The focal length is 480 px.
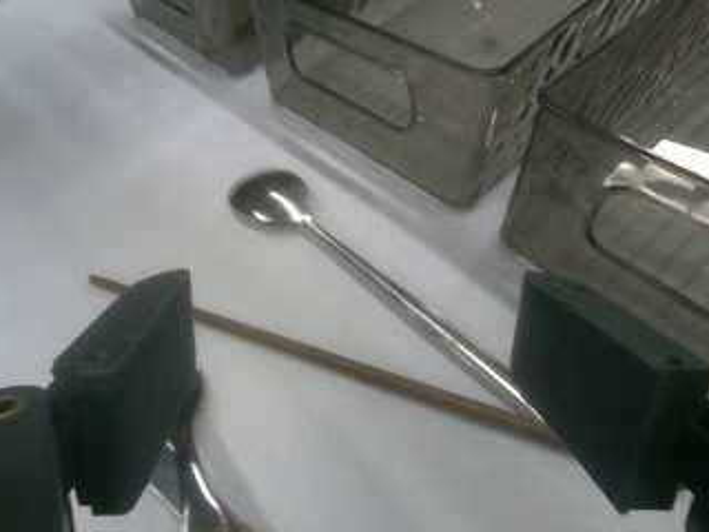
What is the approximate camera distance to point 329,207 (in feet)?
0.814

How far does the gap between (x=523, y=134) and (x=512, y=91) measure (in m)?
0.043

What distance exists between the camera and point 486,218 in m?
0.240

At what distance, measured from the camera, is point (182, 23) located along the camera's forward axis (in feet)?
1.062

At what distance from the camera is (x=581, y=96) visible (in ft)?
0.639

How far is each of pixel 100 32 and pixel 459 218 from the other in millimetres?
326

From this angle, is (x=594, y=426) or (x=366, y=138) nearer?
(x=594, y=426)

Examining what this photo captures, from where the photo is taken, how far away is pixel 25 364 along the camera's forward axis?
0.656ft

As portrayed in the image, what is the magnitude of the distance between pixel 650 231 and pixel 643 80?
95 millimetres

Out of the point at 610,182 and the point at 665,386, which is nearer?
the point at 665,386

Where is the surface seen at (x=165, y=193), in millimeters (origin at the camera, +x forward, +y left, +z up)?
(258, 105, 40)

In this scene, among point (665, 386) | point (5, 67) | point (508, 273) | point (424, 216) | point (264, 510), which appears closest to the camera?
point (665, 386)

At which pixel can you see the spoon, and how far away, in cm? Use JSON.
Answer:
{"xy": [269, 198], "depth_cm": 25.1}

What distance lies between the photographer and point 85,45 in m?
0.354

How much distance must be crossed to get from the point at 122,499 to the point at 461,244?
0.189 m

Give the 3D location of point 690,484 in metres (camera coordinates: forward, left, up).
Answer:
(0.071, -0.046, -0.030)

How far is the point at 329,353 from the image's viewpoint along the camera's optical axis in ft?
0.650

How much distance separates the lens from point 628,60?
0.209 m
